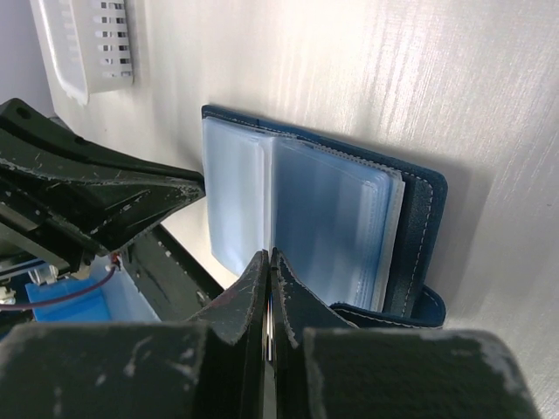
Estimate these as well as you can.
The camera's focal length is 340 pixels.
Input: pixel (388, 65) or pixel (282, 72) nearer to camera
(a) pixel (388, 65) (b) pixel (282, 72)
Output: a
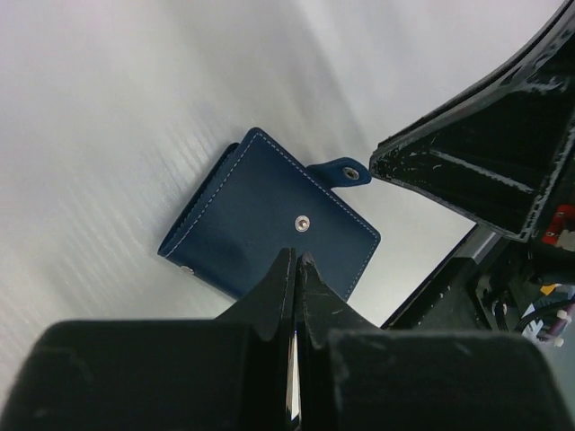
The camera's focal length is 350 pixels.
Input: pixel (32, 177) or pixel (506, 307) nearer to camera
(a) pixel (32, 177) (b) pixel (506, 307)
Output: a
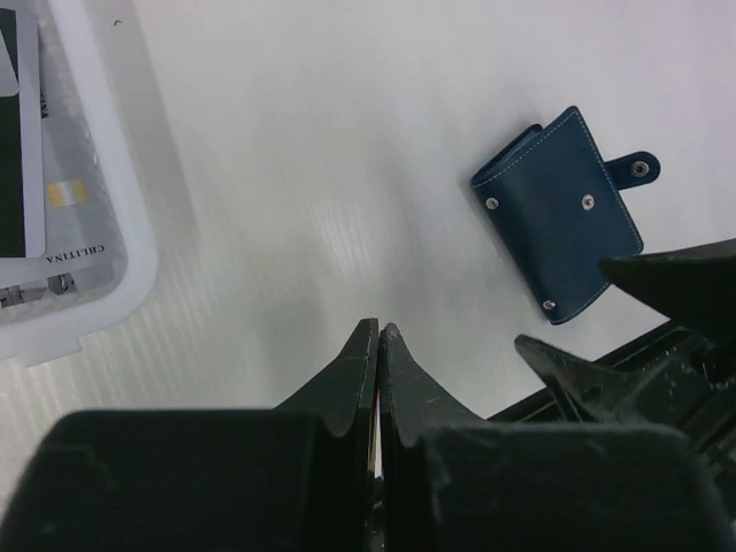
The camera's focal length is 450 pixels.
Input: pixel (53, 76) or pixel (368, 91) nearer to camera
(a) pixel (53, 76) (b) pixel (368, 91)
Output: a
